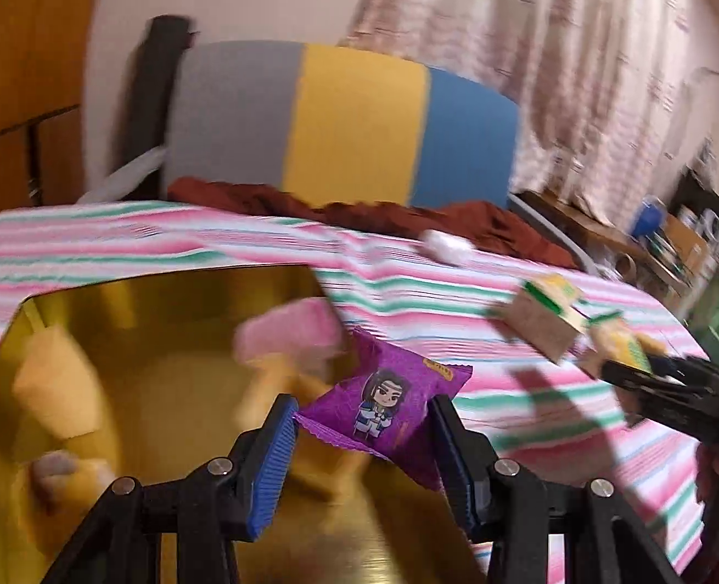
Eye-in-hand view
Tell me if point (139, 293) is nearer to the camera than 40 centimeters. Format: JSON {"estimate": true}
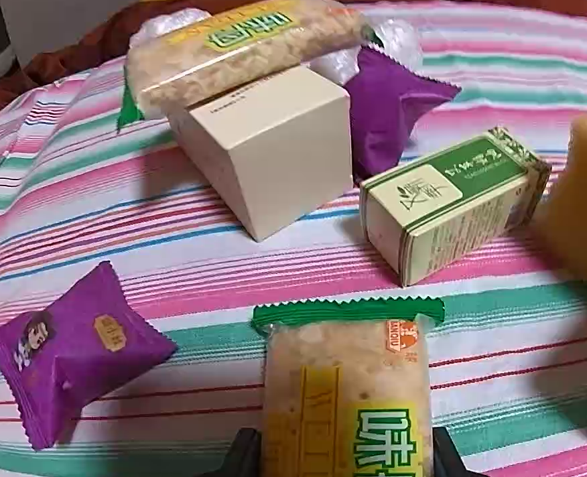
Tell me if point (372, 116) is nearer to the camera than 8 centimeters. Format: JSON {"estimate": false}
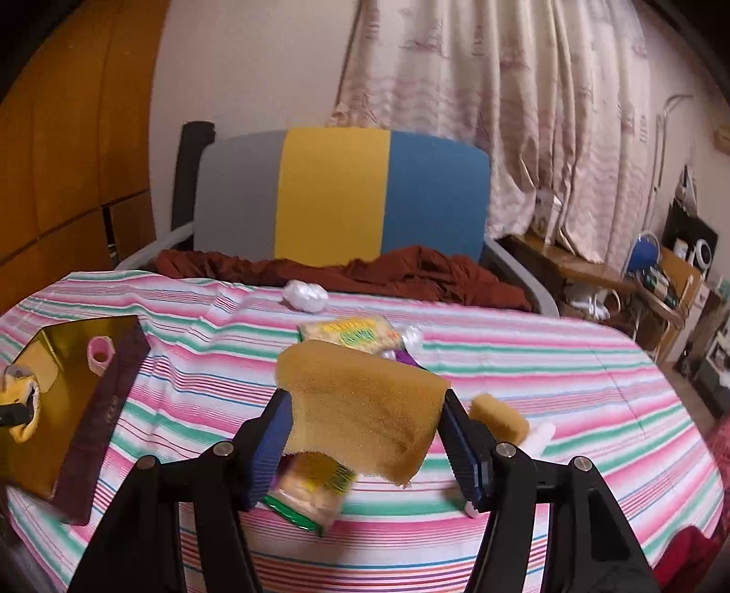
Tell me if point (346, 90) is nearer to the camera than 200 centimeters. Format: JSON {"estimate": true}
